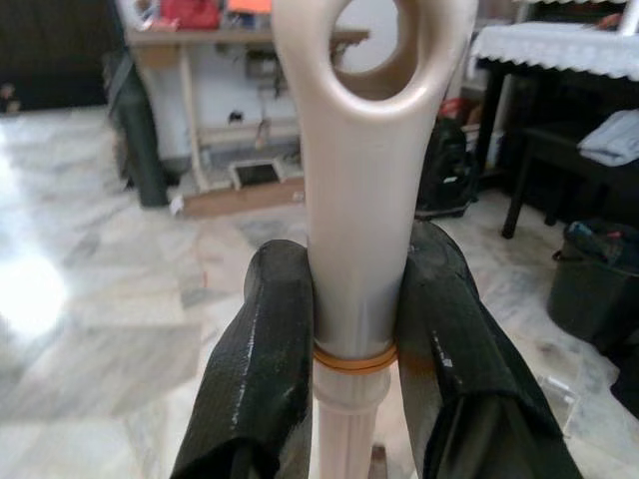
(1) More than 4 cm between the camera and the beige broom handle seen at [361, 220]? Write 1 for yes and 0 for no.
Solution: 1
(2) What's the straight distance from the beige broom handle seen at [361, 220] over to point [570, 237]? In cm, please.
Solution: 128.4 cm
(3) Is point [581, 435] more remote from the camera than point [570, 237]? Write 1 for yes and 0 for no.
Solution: 0
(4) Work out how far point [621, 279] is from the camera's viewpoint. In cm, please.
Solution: 101.8 cm
